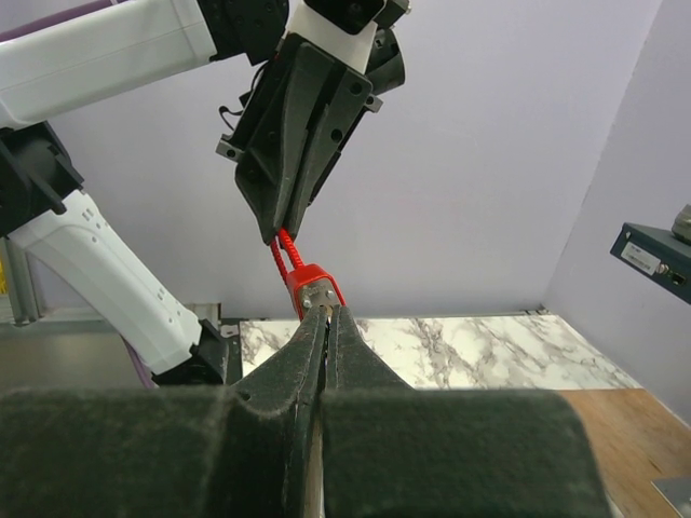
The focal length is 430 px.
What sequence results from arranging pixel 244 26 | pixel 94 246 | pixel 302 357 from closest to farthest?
pixel 302 357, pixel 244 26, pixel 94 246

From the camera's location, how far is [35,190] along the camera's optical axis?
1.104ft

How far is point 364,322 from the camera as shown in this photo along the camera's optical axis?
819mm

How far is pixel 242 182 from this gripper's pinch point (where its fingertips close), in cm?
16.4

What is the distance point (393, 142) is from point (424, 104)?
82 millimetres

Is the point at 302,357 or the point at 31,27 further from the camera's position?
the point at 31,27

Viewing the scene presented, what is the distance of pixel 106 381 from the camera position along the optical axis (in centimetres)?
58.9

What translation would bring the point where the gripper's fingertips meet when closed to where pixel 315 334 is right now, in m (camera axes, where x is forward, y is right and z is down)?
(-0.035, -0.003, 0.000)

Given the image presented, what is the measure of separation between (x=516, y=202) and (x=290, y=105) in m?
0.72

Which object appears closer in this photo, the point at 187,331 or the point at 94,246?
the point at 94,246

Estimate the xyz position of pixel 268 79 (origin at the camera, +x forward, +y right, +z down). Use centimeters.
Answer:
(26.3, -5.0, -11.3)

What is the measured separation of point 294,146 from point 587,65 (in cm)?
74.8

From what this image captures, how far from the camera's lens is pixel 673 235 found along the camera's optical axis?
0.51 meters

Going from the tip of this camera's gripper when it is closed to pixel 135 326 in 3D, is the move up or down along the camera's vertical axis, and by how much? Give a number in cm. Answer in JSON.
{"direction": "down", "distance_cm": 4.6}

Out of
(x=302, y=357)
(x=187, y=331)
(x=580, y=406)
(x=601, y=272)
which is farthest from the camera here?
(x=601, y=272)

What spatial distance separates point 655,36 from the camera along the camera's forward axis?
75.0 centimetres

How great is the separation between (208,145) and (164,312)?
12.62 inches

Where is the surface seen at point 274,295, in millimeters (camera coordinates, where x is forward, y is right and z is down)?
(815, -141, 65)

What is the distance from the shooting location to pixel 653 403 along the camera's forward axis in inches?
28.21

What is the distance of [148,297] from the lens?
42.3cm

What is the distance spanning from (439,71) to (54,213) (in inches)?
23.31

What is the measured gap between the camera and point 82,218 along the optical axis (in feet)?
1.24

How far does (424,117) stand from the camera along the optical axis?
0.73 meters

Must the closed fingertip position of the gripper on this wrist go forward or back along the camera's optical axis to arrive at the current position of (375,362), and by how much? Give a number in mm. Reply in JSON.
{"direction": "back", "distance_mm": 55}

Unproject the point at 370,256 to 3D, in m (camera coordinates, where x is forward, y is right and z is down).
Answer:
(0.831, 0.044, -0.010)

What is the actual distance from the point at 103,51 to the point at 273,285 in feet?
1.77

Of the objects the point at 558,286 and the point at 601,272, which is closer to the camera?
the point at 601,272
